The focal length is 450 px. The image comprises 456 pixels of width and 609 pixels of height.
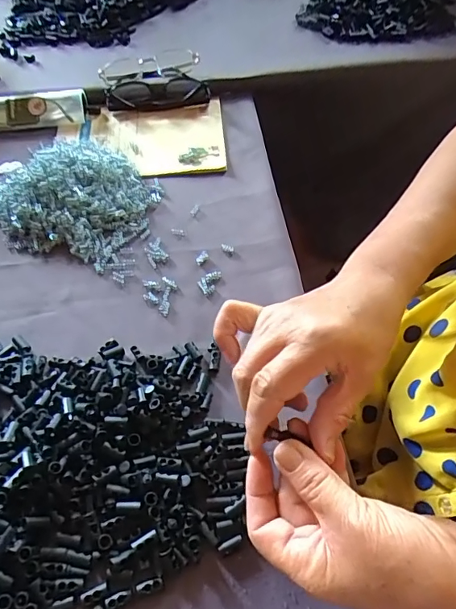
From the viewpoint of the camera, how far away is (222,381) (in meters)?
0.386

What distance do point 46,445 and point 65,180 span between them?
0.286 metres

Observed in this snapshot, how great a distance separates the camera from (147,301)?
43.1 cm

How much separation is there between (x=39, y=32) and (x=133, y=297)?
0.505m

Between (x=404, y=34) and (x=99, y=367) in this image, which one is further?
(x=404, y=34)

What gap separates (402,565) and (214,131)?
0.501m

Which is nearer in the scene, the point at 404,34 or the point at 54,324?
the point at 54,324

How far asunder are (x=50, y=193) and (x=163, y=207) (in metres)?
0.120

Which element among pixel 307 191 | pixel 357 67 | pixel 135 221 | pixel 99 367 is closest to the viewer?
pixel 99 367

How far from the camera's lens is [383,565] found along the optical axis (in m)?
0.220

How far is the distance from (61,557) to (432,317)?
15.43 inches

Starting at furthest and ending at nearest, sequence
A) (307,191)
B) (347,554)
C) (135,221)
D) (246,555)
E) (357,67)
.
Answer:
1. (307,191)
2. (357,67)
3. (135,221)
4. (246,555)
5. (347,554)

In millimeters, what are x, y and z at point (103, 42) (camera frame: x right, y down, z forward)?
(-185, -389, 673)

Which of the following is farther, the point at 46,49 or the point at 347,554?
the point at 46,49

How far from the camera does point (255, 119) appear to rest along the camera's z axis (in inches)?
23.34

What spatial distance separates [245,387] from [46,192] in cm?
33.1

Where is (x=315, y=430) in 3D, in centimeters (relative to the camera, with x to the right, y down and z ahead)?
(5.4, 7.8, 27.7)

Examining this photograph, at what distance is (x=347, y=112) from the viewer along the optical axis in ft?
2.175

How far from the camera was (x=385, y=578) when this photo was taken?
22.0cm

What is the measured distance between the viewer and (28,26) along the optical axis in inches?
27.07

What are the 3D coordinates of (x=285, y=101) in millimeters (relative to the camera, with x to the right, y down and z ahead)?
(80, -281, 628)

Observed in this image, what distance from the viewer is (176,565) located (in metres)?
0.300

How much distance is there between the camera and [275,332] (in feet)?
0.921
